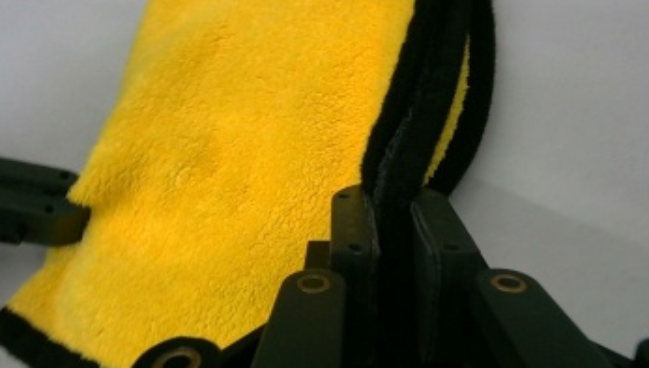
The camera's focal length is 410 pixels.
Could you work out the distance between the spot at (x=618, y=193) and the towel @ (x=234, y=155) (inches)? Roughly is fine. Just about 5 inches.
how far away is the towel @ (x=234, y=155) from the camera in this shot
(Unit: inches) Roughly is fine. Depth: 6 inches.
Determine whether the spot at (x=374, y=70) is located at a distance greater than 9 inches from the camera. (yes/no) no
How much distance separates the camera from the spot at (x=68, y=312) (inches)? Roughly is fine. I'd say 5 inches.
